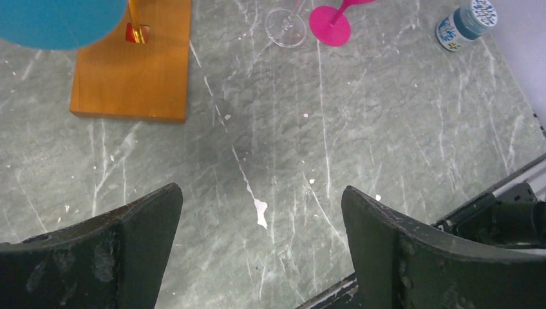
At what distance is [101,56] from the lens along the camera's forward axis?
31.6 centimetres

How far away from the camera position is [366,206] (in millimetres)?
111

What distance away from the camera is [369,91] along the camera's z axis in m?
0.443

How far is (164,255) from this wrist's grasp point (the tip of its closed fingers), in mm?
56

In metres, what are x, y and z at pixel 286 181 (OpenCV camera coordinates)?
(0.019, 0.034, 0.368)

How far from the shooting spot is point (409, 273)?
0.076 m

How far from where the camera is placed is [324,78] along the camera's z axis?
1.387 ft

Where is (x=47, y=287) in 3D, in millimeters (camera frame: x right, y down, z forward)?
(-50, 29, 61)

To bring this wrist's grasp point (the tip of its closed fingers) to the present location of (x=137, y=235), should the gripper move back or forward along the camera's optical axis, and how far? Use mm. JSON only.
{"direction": "back", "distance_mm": 49}

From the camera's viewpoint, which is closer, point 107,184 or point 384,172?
point 107,184

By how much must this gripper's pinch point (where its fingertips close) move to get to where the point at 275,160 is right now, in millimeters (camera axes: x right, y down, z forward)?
(10, -12, 221)

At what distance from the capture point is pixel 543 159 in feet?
1.736

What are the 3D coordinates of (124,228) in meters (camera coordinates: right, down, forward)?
(-0.049, 0.024, 0.091)

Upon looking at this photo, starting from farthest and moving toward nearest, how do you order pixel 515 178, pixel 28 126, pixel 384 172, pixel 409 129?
pixel 515 178 > pixel 409 129 > pixel 384 172 > pixel 28 126

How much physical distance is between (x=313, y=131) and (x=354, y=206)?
0.278 m

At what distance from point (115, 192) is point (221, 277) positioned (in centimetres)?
15.2

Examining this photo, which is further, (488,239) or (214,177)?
(488,239)

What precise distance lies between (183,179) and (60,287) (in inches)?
10.74

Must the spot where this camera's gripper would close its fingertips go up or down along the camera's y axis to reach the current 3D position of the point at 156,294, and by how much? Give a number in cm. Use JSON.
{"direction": "down", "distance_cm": 4.2}

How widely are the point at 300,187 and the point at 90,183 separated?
24.7cm

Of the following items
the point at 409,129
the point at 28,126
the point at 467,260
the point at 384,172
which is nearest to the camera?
the point at 467,260

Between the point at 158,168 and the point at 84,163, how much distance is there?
0.256ft

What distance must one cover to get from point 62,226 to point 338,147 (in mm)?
346

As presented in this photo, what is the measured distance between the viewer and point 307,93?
0.408 m

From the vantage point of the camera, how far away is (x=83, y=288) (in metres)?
0.072

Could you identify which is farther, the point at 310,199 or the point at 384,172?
the point at 384,172

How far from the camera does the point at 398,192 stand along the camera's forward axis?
41.5 cm
